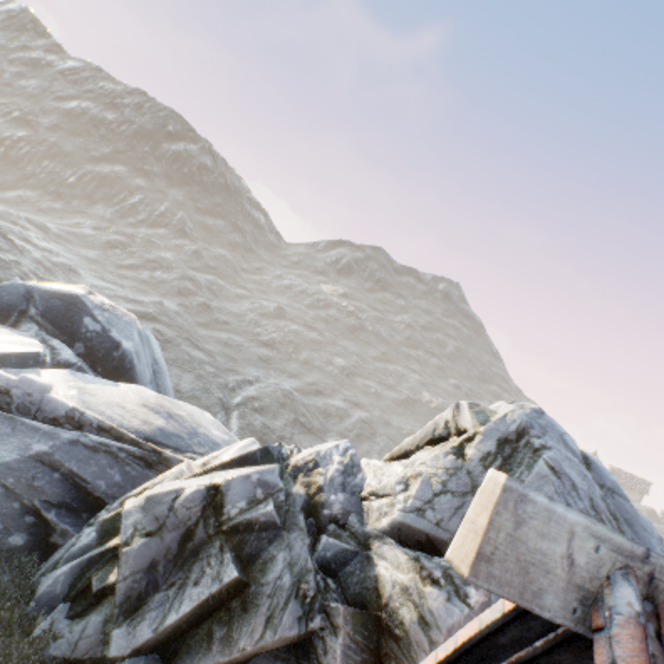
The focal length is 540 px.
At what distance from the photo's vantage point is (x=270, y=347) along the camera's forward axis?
202ft

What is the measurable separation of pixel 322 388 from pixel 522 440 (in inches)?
1886

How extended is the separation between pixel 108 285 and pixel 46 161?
38.4 metres

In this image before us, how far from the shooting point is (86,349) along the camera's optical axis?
2150cm

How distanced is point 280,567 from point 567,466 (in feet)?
17.1

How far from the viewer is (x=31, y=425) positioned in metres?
11.8

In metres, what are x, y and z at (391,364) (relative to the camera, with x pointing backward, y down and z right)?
(-79.79, 5.04, 8.42)

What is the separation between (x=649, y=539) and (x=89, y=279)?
50440 millimetres

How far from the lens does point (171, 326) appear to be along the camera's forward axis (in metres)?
48.2

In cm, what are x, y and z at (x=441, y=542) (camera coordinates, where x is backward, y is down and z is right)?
(-860, 338, 172)

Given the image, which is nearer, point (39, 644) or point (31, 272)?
point (39, 644)

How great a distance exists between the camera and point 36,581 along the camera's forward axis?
386 inches

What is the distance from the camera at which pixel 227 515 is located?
30.7ft

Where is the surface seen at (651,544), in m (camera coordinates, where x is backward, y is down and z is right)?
(-10.50, 4.02, 5.95)

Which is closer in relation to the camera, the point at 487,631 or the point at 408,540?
the point at 487,631

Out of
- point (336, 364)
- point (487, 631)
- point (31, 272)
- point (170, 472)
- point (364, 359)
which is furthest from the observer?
point (364, 359)

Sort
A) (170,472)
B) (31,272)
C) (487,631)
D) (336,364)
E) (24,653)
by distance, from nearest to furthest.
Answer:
(487,631)
(24,653)
(170,472)
(31,272)
(336,364)

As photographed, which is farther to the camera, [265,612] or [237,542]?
[237,542]

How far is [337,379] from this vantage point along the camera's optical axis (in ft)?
203

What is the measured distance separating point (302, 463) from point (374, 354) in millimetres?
68626

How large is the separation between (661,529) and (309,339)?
5764 cm

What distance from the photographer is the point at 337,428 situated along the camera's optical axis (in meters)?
48.7

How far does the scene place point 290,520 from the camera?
947 cm
